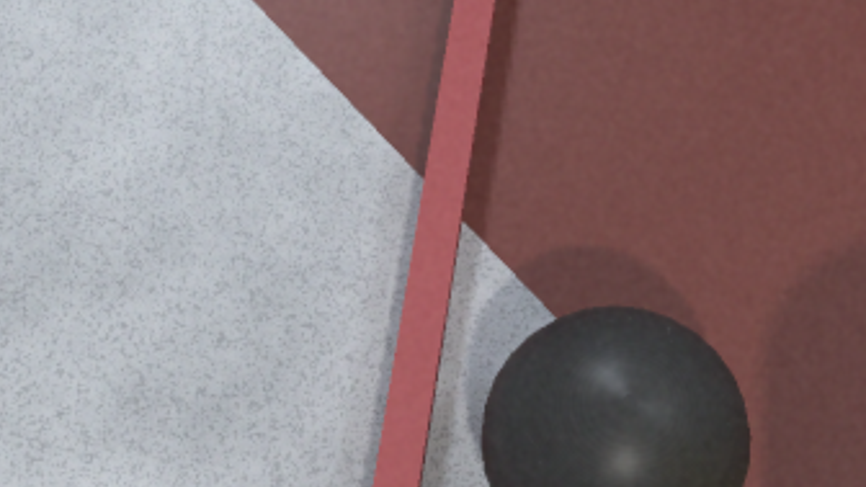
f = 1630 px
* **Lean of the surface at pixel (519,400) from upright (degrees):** 39°
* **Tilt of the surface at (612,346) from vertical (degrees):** 63°
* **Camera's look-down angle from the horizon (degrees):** 68°
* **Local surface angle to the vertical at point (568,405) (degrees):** 66°
